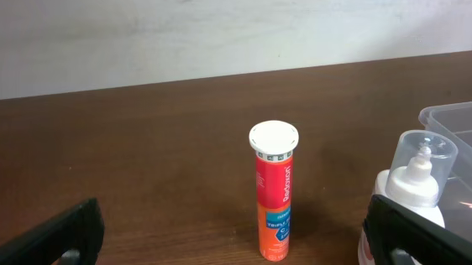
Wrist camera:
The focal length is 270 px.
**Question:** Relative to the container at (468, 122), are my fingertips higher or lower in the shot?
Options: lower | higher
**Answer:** lower

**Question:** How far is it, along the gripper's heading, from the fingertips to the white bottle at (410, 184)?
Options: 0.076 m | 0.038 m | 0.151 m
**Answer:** 0.076 m

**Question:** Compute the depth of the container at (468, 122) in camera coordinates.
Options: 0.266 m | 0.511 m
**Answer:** 0.266 m

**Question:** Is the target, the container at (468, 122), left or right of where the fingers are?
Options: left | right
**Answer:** right

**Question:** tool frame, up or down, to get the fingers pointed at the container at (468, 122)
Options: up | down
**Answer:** down

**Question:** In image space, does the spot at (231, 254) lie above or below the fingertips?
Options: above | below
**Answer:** below

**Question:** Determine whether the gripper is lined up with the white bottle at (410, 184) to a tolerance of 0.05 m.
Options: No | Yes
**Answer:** No

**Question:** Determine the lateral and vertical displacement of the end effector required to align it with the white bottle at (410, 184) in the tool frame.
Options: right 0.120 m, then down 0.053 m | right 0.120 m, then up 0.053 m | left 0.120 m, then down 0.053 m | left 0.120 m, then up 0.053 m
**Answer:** right 0.120 m, then down 0.053 m

